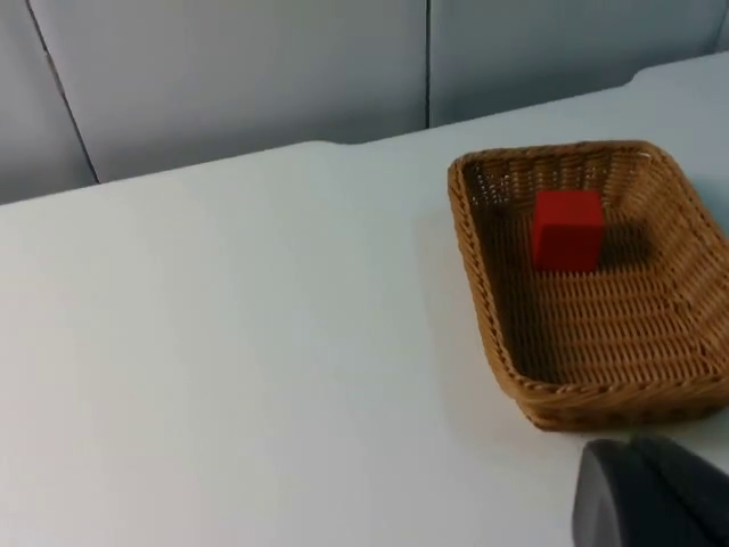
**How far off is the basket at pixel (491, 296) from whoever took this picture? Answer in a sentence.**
The camera is separated from the basket at pixel (491, 296) by 20.4 in.

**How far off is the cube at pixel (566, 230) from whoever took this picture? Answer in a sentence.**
The camera is separated from the cube at pixel (566, 230) by 22.9 in.

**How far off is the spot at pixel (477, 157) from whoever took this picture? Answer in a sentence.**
The camera is separated from the spot at pixel (477, 157) by 25.2 in.

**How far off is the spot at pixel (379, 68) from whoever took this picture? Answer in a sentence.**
The camera is separated from the spot at pixel (379, 68) by 32.0 in.

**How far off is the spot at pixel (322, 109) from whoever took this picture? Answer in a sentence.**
The camera is separated from the spot at pixel (322, 109) by 32.6 in.

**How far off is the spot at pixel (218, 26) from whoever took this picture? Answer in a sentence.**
The camera is separated from the spot at pixel (218, 26) by 28.9 in.

